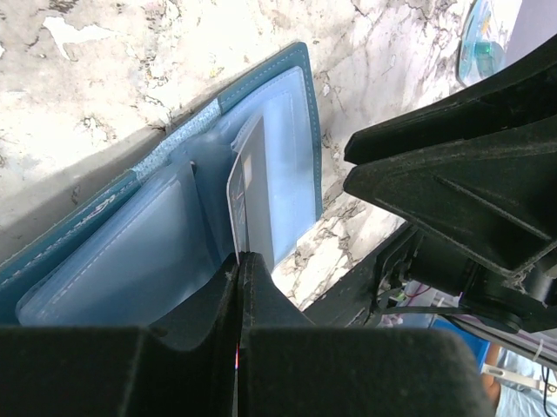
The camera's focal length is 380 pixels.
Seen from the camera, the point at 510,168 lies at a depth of 148 mm.
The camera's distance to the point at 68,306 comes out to 95 mm.
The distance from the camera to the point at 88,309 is 101 mm.
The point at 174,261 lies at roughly 126 mm from the camera.
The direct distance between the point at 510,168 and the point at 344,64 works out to 99 mm.
